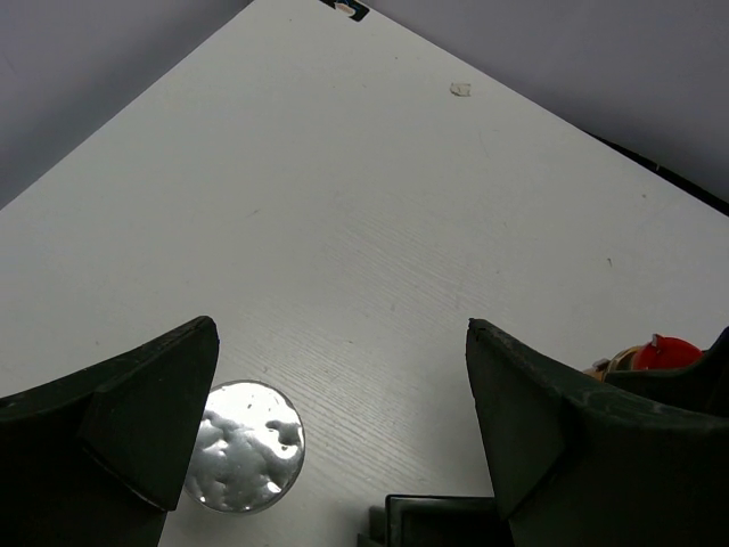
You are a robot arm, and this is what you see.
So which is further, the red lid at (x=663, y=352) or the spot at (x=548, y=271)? the spot at (x=548, y=271)
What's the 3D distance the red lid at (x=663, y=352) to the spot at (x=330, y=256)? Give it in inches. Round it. about 10 inches
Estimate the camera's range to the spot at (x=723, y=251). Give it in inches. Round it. about 21 inches
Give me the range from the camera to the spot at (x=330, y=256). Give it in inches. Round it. about 16 inches
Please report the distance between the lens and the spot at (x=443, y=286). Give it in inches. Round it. about 17 inches
